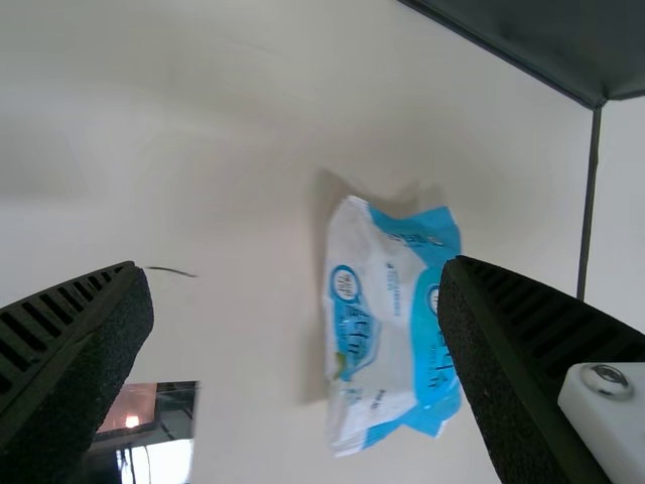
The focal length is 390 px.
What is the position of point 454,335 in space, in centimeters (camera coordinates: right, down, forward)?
(3.5, 2.6, 10.4)

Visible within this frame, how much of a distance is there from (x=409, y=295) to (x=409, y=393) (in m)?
0.053

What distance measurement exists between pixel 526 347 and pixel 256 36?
19.8 centimetres

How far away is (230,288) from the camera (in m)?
0.208

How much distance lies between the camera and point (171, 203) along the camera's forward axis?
19.0 centimetres

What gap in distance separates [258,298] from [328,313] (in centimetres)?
4.3

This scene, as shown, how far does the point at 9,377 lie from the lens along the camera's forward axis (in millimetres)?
70

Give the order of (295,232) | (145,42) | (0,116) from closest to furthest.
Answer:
1. (0,116)
2. (145,42)
3. (295,232)

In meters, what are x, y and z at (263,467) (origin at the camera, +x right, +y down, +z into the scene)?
(-0.034, 0.133, 0.223)

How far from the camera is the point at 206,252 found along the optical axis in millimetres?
200

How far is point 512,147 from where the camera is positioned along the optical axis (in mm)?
326

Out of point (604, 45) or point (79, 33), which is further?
point (604, 45)

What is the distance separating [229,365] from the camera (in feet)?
0.688

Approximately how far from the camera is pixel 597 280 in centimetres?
40.9

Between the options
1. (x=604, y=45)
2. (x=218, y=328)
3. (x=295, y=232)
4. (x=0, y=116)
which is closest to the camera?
(x=0, y=116)

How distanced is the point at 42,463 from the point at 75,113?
0.148 meters

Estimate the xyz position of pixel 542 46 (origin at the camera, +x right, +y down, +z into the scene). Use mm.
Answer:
(173, -148, 306)

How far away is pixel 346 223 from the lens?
21.8 cm

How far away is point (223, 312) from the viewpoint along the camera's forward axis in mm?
206

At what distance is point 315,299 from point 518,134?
229 mm

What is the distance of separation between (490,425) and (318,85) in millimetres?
199

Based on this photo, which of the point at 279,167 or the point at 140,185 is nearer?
the point at 140,185

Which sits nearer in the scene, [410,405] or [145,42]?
[145,42]
